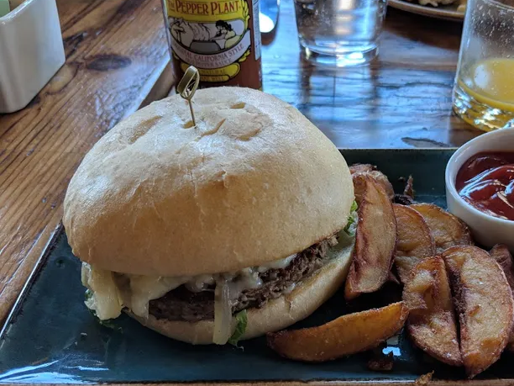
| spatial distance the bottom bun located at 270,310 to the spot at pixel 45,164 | 209 millimetres |
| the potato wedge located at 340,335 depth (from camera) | 320 millimetres |
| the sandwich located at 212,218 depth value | 314 millimetres |
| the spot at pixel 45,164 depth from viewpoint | 470 millimetres |
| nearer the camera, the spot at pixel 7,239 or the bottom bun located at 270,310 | the bottom bun located at 270,310 |
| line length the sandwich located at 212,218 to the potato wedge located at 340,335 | 69 millimetres |
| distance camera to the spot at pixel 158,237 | 313 millimetres |
